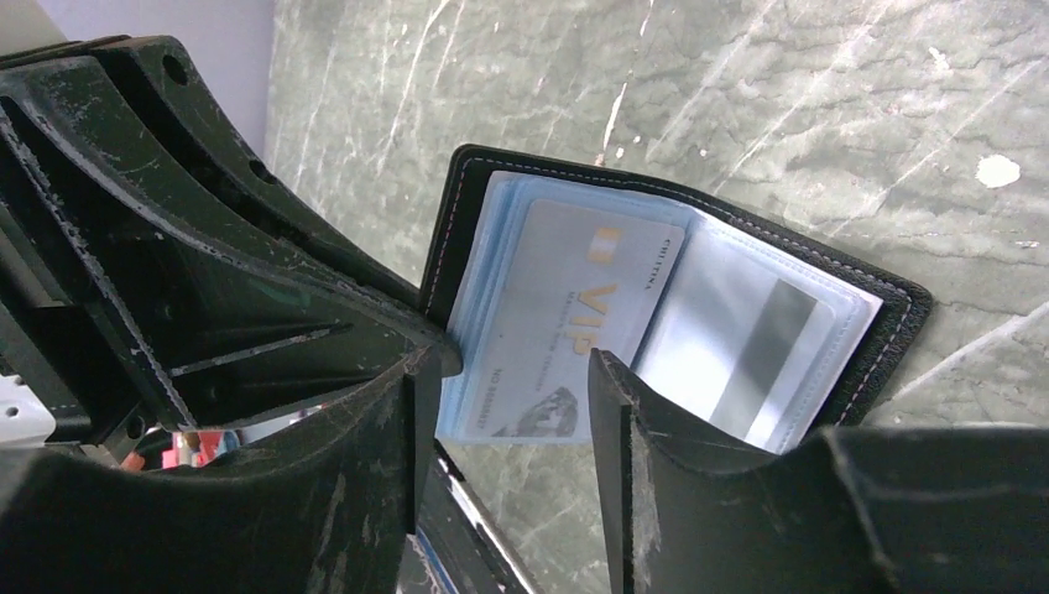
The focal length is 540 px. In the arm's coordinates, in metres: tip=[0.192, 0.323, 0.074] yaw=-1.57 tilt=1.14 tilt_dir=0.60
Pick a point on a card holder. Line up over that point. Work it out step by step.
Card holder: pixel (483, 163)
Where the gripper would land: (643, 346)
Error right in the picture ≈ 0.002 m
Error up in the picture ≈ 0.052 m
Picture right, in the arm's axes = (cos(yaw), sin(yaw)) = (cos(-1.57), sin(-1.57)) = (0.001, -1.000)
Picture up, in the arm's axes = (-sin(yaw), cos(yaw)) = (1.000, 0.001)
Move = error right × picture right + error up × picture up = 0.002 × (0.001, -1.000) + 0.052 × (1.000, 0.001) = (0.052, -0.002) m
Target = tip + move = (0.192, 0.323) + (0.052, -0.002) = (0.244, 0.321) m
Length of the move = √(0.052² + (-0.002)²) = 0.052 m
Already lined up (within 0.02 m)? 0.052 ≥ 0.02, so no
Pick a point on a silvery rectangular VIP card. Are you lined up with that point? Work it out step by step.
Silvery rectangular VIP card: pixel (591, 260)
Where the gripper would land: (643, 346)
Error right in the picture ≈ 0.004 m
Error up in the picture ≈ 0.028 m
Picture right, in the arm's axes = (cos(yaw), sin(yaw)) = (cos(-1.57), sin(-1.57)) = (0.001, -1.000)
Picture up, in the arm's axes = (-sin(yaw), cos(yaw)) = (1.000, 0.001)
Move = error right × picture right + error up × picture up = 0.004 × (0.001, -1.000) + 0.028 × (1.000, 0.001) = (0.028, -0.004) m
Target = tip + move = (0.192, 0.323) + (0.028, -0.004) = (0.220, 0.319) m
Length of the move = √(0.028² + (-0.004)²) = 0.028 m
Lined up (within 0.02 m)? 0.028 ≥ 0.02, so no
